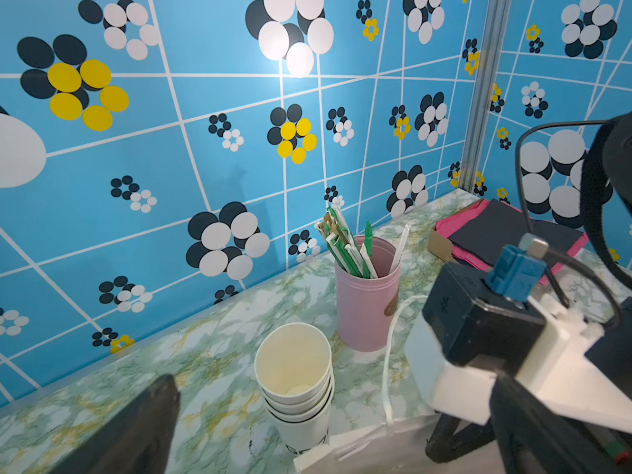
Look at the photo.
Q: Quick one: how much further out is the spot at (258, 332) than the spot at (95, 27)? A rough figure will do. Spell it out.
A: twenty-one centimetres
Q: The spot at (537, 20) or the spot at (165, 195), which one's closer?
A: the spot at (165, 195)
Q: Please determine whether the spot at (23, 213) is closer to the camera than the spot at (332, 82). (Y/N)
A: Y
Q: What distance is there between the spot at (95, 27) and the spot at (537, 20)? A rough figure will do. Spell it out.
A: eighty-seven centimetres
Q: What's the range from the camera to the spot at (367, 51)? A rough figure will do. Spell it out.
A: sixty-one centimetres
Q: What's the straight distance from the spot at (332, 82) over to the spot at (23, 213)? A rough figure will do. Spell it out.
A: fifty-three centimetres
